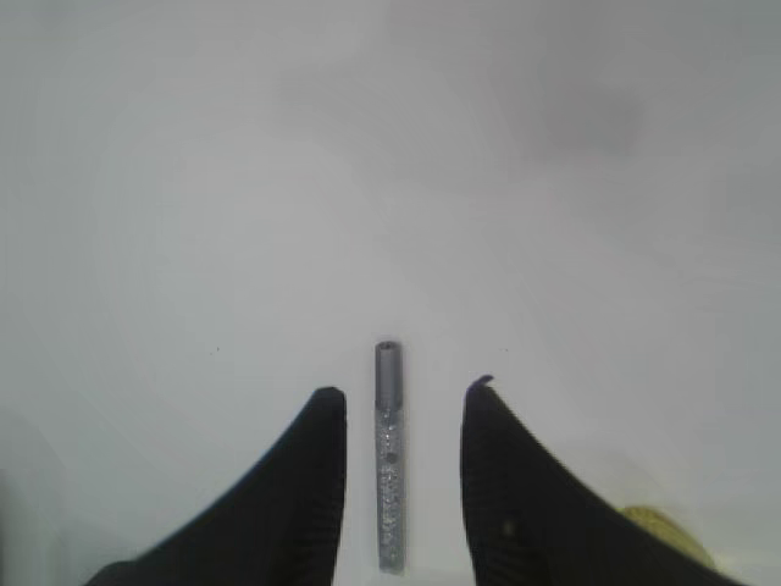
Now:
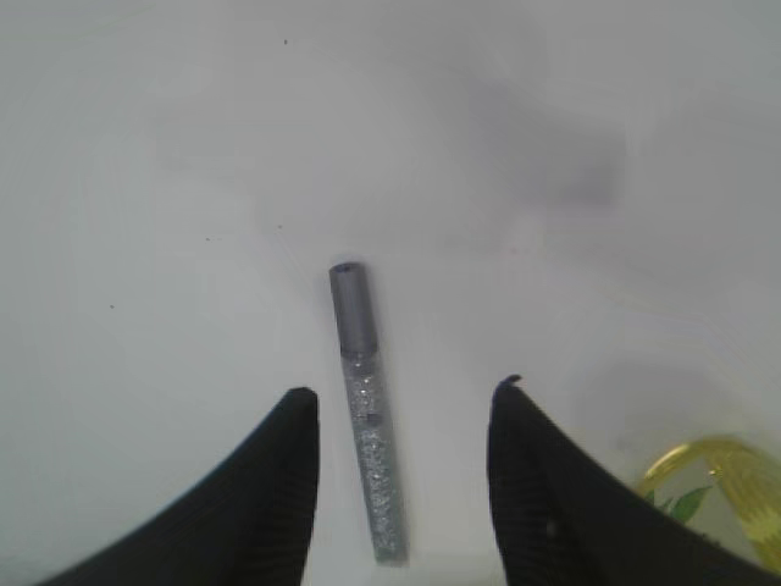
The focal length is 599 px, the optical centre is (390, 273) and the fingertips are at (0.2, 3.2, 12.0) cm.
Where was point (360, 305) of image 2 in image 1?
[394, 374]
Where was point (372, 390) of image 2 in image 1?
[394, 436]
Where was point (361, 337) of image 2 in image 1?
[391, 396]
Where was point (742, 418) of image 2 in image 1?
[660, 493]
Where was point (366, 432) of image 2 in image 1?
[385, 467]
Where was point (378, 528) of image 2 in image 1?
[384, 541]
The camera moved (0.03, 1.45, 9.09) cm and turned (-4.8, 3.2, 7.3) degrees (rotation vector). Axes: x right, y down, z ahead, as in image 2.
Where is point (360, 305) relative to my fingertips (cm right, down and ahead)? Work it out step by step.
Same point in image 1: (394, 374)
Lens distortion: small
Corrected for the turn = (394, 374) rotated by (4.8, -3.2, -7.3) degrees = (370, 324)
Shift in y = 324 − 305 = 19 px
Pixels from centre = 324 − 273 = 51 px
Depth = (focal length × move down − pixels from centre × move ahead) ÷ shift = (599 × 1.45 − 51 × 9.09) ÷ 19 = (868.55 − 463.59) ÷ 19 = 404.96 ÷ 19 = 21.3 cm
Right of the camera = (x − centre x) × depth ÷ focal length = (360 − 390) × 21.3 ÷ 599 = -1.1 cm
Down from the camera = (y − centre y) × depth ÷ focal length = (305 − 273) × 21.3 ÷ 599 = 1.1 cm
Offset = (right, down, depth) − fingertips = (-1.1, 1.1, 21.3) − (0.2, 3.2, 12.0) = (-1.3, -2.1, 9.3) cm
Between the fingers? no
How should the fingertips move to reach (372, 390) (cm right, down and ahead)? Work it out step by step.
Same point in image 1: (394, 436)
Lens distortion: small
Corrected for the turn = (394, 436) rotated by (4.8, -3.2, -7.3) degrees = (378, 384)
Shift in x = 378 − 372 = 6 px, too small to triangulate
Estimated depth ≈ 21.9 cm
Right of the camera = (x − centre x) × depth ÷ focal length = (372 − 390) × 21.9 ÷ 599 = -0.7 cm
Down from the camera = (y − centre y) × depth ÷ focal length = (390 − 273) × 21.9 ÷ 599 = 4.3 cm
Offset = (right, down, depth) − fingertips = (-0.7, 4.3, 21.9) − (0.2, 3.2, 12.0) = (-0.9, 1.1, 9.9) cm
Between the fingers? no
